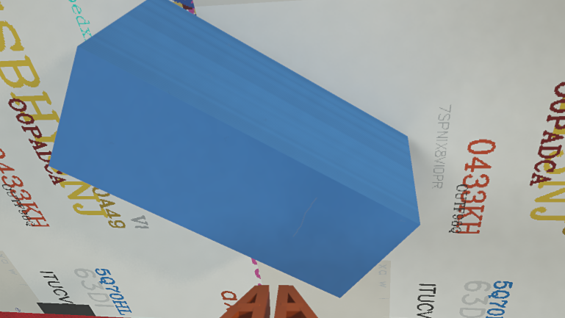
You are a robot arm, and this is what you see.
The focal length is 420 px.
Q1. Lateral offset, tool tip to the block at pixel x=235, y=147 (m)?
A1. Left: 0.01 m

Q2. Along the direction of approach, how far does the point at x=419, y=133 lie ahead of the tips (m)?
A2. ~0.05 m

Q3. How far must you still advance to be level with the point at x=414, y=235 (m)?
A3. ~0.06 m

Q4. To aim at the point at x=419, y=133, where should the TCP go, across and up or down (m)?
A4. Right: 0.05 m and up: 0.03 m

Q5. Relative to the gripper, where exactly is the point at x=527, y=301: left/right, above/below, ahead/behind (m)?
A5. Right: 0.11 m, down: 0.06 m and forward: 0.06 m

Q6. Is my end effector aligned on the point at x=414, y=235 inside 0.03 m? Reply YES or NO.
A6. NO

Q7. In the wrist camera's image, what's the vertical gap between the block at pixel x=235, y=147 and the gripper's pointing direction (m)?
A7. Up: 0.04 m

